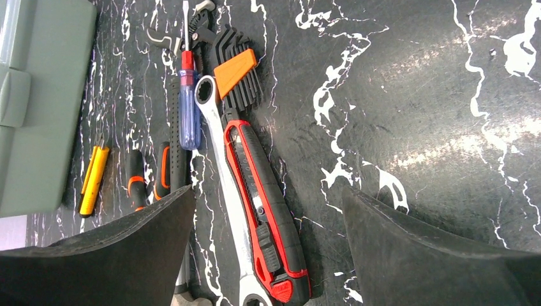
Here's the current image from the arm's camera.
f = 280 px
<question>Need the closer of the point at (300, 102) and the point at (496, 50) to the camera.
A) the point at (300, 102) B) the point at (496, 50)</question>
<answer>B</answer>
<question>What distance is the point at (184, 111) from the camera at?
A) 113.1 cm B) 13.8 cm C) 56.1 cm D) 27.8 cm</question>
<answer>D</answer>
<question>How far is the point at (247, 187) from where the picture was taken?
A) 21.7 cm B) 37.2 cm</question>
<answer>A</answer>
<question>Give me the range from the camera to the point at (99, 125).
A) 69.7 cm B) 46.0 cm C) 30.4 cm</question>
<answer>B</answer>
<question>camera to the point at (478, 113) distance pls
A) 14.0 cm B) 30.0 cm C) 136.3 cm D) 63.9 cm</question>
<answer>A</answer>
